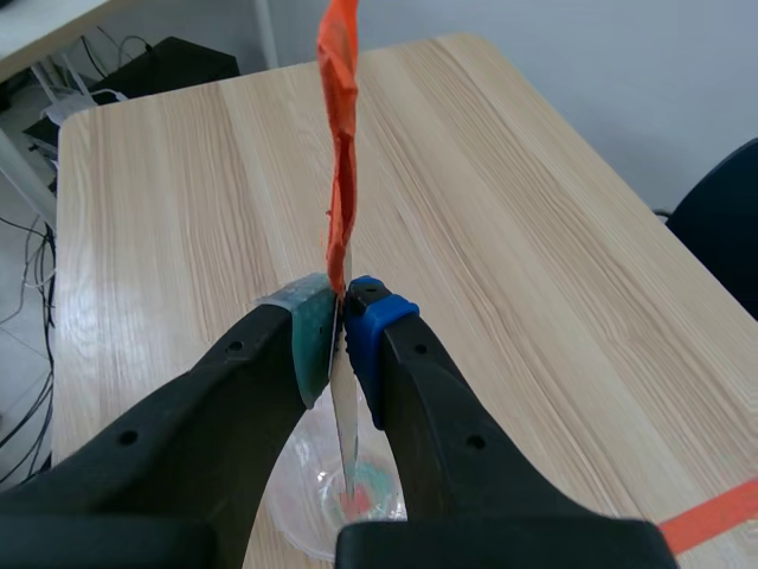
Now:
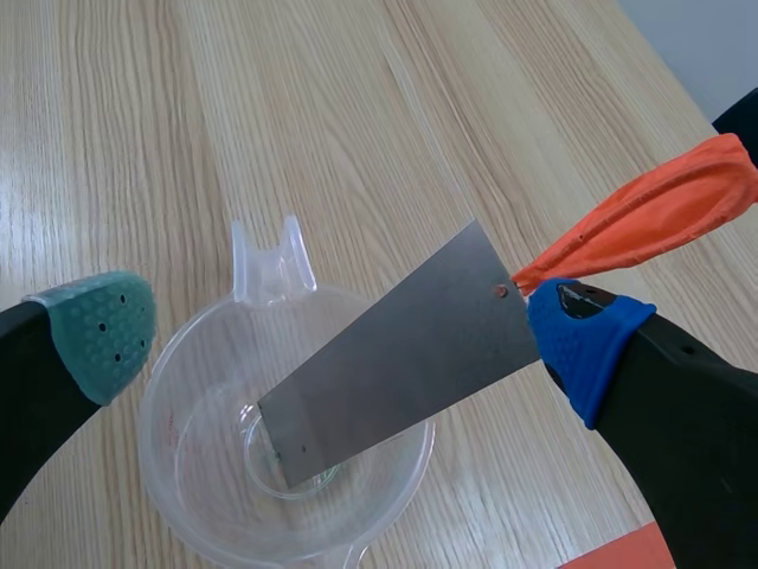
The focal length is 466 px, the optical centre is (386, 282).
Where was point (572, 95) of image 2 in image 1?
[542, 215]
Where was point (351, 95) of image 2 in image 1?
[375, 242]
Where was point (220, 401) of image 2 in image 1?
[304, 472]
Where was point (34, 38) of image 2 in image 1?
[166, 235]
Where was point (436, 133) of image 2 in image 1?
[438, 262]
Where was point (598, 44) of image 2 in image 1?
[561, 169]
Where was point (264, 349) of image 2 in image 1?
[329, 434]
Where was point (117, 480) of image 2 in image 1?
hidden
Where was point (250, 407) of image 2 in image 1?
[323, 473]
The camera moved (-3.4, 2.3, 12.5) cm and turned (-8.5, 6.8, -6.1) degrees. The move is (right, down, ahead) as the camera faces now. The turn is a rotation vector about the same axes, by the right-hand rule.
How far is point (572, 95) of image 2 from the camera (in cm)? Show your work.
In image 1: (542, 215)
Lens distortion: small
Without the rotation = (542, 215) rotated by (8.5, -6.8, 6.1) degrees = (496, 160)
Shift in x = 496 - 572 = -76 px
Pixels from centre = 496 - 386 = 110 px
Depth = (focal length * move right - pixels from centre * move ahead) / shift = (466 * (-3.4) - 110 * 12.5) / (-76) = (-1584.4 - 1375) / (-76) = -2959.4 / (-76) = 38.9 cm
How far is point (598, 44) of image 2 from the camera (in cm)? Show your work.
In image 1: (561, 169)
Lens distortion: small
Without the rotation = (561, 169) rotated by (8.5, -6.8, 6.1) degrees = (521, 115)
Shift in x = 521 - 598 = -77 px
Pixels from centre = 521 - 386 = 135 px
Depth = (focal length * move right - pixels from centre * move ahead) / shift = (466 * (-3.4) - 135 * 12.5) / (-77) = (-1584.4 - 1687.5) / (-77) = -3271.9 / (-77) = 42.5 cm
